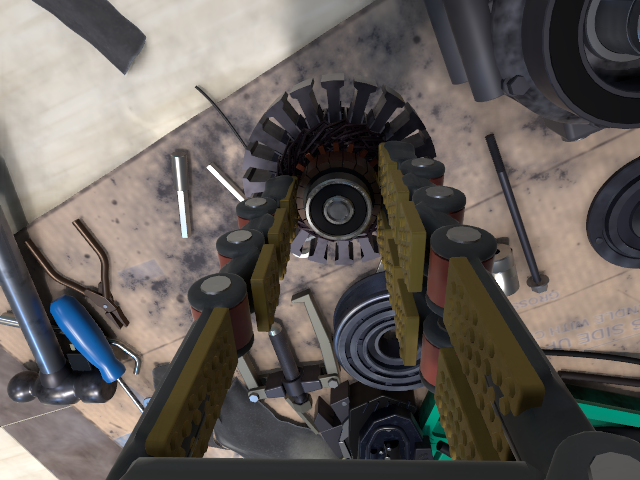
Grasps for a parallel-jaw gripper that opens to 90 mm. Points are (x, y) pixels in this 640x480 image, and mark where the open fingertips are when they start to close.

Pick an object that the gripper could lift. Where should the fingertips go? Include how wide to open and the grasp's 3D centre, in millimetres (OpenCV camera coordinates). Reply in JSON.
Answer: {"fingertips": [[497, 222], [531, 208]], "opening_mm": 29, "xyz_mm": [163, -21, 369]}

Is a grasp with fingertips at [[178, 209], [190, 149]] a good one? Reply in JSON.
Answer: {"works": false, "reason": "finger_hits_object"}

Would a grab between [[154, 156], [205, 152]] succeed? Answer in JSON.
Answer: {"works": true}

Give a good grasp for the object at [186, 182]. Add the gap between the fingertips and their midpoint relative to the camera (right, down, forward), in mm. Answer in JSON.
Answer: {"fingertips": [[156, 191], [214, 184]], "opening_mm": 51, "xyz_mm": [-113, -43, 368]}

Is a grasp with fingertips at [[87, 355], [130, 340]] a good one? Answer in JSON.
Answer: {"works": true}

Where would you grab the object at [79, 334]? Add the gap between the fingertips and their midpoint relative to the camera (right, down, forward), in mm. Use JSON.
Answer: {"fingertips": [[77, 353], [147, 350]], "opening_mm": 76, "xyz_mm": [-214, 115, 453]}

